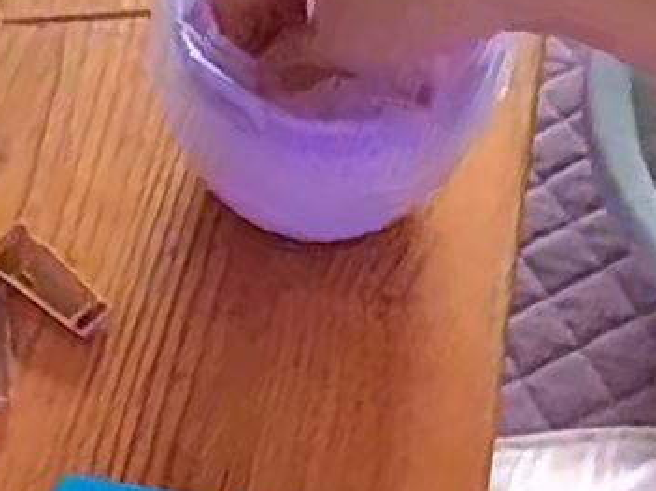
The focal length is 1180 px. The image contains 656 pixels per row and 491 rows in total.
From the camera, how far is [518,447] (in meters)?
0.451

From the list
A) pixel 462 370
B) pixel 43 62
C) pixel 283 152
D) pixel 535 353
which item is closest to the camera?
pixel 283 152

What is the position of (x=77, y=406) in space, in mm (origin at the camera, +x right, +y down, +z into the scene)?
(-84, 54, 393)

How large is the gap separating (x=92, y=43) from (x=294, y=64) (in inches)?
5.14

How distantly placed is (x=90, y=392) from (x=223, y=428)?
0.153 ft

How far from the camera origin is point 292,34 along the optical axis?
15.04 inches

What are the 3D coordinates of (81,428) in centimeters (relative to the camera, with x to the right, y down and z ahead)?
(-8.2, 6.1, 38.9)

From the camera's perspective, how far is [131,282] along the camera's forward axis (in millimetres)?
420

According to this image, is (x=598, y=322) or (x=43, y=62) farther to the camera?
(x=598, y=322)

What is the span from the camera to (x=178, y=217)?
1.426ft

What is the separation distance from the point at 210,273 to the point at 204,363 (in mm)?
35

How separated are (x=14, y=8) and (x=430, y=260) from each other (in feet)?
0.665

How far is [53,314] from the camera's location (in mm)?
410

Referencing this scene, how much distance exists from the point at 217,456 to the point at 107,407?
0.134ft

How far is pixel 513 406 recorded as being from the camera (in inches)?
21.52

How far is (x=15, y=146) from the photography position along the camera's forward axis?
450mm

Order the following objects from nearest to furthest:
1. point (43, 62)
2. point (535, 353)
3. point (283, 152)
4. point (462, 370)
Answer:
point (283, 152), point (462, 370), point (43, 62), point (535, 353)

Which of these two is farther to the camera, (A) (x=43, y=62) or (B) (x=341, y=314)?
(A) (x=43, y=62)

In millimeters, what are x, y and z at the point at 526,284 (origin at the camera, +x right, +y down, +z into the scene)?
(95, 19, 572)

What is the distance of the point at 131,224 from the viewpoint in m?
0.434

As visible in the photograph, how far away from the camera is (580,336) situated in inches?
21.85

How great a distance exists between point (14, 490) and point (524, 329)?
27.1 cm

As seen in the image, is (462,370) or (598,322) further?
(598,322)
